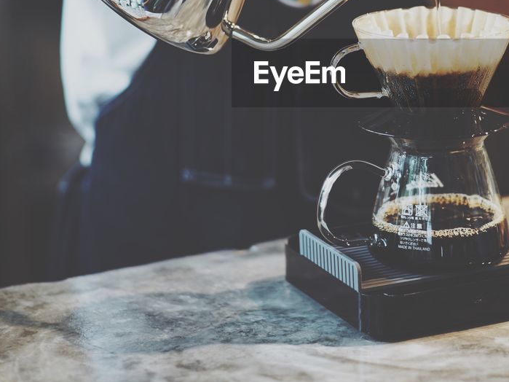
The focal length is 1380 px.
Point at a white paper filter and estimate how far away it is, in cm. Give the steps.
Pixel: (432, 47)
Opposite edges: (360, 41), (508, 39)
Apparent size = √((508 - 360)² + (41 - 39)²) = 148 px
True size ≈ 10.8 cm
Depth = focal length × true size / apparent size = 1380 × 10.8 / 148 = 100.7 cm
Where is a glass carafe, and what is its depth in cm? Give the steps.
Pixel: (432, 190)
Opposite edges: (406, 264), (458, 110)
Apparent size = √((458 - 406)² + (264 - 110)²) = 163 px
True size ≈ 12.0 cm
Depth = focal length × true size / apparent size = 1380 × 12.0 / 163 = 101.6 cm
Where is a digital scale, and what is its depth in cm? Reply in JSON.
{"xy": [428, 293], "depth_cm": 99.6}
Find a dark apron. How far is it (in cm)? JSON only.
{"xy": [211, 141], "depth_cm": 134.3}
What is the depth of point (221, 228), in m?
1.36
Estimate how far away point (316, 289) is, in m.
1.06
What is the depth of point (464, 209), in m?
1.01
